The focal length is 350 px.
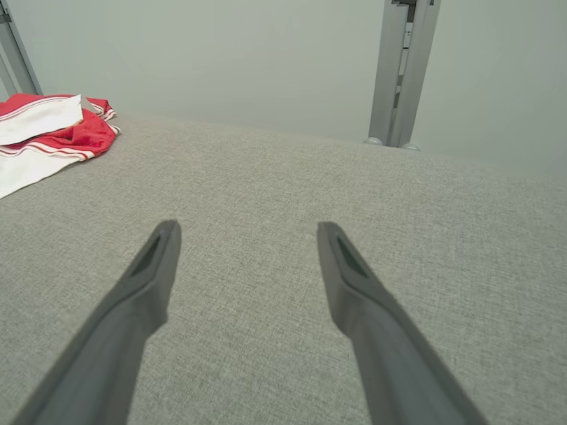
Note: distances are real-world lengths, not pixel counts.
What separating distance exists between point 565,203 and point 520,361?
170mm

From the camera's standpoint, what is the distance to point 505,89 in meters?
0.565

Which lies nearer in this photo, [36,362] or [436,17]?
[36,362]

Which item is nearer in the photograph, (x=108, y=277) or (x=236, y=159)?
(x=108, y=277)

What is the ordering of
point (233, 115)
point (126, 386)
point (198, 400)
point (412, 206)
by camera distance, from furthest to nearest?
point (233, 115), point (412, 206), point (198, 400), point (126, 386)

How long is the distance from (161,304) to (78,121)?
16.21 inches

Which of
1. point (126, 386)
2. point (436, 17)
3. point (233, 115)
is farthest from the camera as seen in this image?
point (233, 115)

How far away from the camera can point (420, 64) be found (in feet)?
1.925

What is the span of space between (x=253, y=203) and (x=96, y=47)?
77.9cm

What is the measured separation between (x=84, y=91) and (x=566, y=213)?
103.3 centimetres

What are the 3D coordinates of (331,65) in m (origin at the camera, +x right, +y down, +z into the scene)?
(0.086, -0.265, 0.632)

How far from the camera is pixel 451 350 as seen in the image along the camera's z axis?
0.188 meters

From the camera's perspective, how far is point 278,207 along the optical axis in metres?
0.284

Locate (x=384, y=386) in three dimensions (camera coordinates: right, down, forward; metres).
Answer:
(0.019, 0.032, 0.068)

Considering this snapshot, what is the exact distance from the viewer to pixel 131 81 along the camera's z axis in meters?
0.814

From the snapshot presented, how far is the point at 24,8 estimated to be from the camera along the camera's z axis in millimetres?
801

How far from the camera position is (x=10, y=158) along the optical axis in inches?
14.66

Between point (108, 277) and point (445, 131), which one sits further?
point (445, 131)

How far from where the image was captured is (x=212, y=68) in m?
0.719

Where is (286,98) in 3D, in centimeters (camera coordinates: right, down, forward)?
(0.7, -22.8, 69.8)

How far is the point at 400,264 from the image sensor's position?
23.3cm

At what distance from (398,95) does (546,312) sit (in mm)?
501

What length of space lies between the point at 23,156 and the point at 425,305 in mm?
428
